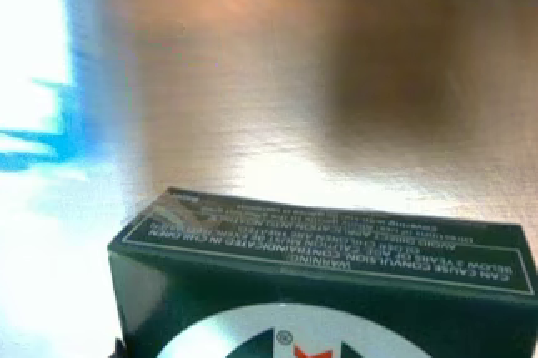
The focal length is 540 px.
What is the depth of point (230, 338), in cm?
7.6
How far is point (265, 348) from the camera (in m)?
0.075
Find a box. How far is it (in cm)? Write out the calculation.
Pixel: (330, 327)
Opposite edges: (127, 344), (533, 344)
Apparent size = 533 - 127 = 406 px
Real size ≈ 5.7 cm
Distance from the camera = focal length × real size / apparent size = 540 × 5.7 / 406 = 7.6 cm
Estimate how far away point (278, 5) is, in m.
0.158
